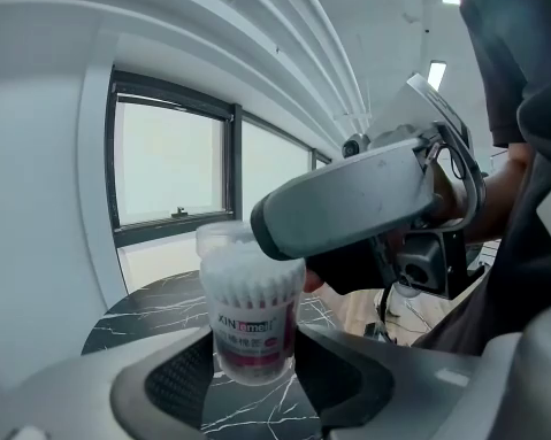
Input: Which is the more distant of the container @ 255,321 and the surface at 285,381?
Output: The surface at 285,381
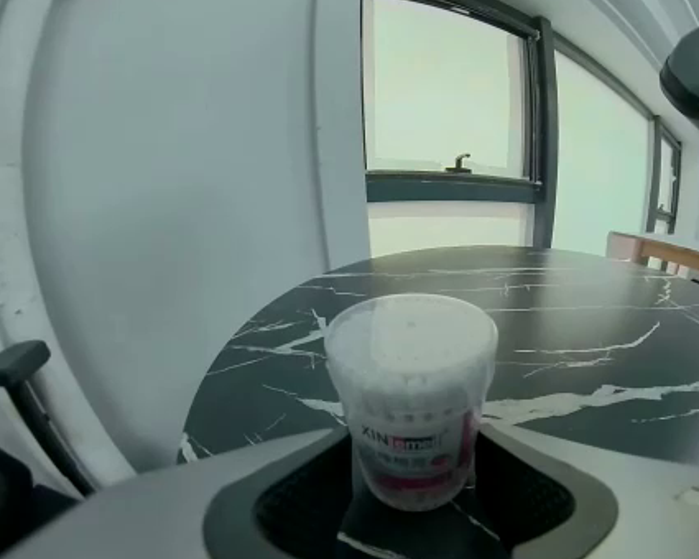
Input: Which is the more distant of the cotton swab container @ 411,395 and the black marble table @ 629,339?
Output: The black marble table
